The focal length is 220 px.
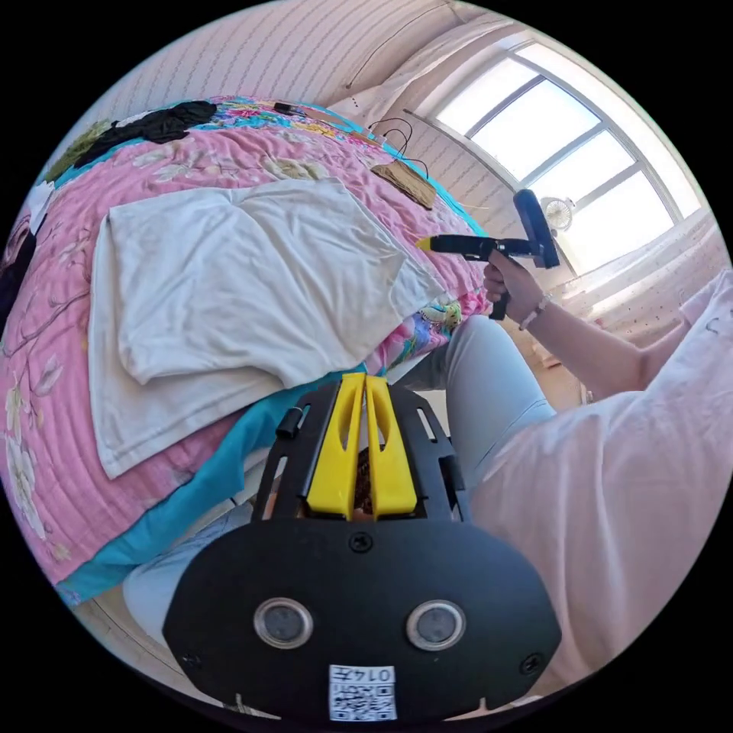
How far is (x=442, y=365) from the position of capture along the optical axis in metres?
0.440

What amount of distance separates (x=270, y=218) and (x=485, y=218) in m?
1.507

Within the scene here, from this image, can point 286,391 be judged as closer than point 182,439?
No

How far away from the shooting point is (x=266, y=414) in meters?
0.161

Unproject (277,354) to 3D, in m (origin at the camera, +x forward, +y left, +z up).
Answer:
(0.177, 0.078, 0.017)

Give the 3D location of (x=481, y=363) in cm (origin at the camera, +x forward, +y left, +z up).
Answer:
(34.5, -19.7, 1.9)

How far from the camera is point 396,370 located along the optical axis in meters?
0.321

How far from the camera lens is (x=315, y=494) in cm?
6.2

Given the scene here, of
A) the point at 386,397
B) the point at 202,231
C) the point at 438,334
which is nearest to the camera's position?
the point at 386,397

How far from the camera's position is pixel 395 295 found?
0.902 feet

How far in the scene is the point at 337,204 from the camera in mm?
294

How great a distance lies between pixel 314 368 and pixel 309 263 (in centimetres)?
12.6

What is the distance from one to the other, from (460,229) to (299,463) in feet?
2.642

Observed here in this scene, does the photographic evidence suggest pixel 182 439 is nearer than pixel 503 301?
Yes

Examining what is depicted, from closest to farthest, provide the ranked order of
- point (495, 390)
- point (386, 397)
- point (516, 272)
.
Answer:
point (386, 397)
point (516, 272)
point (495, 390)

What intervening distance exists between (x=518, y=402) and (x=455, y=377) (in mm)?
123

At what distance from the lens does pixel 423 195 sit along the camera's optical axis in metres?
0.561

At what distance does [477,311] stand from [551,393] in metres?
1.091

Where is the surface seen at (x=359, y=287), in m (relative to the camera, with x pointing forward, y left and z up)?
(0.245, 0.011, 0.103)

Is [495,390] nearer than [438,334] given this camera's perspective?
Yes

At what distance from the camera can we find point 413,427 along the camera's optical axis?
0.283 ft

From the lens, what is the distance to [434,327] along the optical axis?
0.350 metres

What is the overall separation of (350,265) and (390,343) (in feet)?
0.369
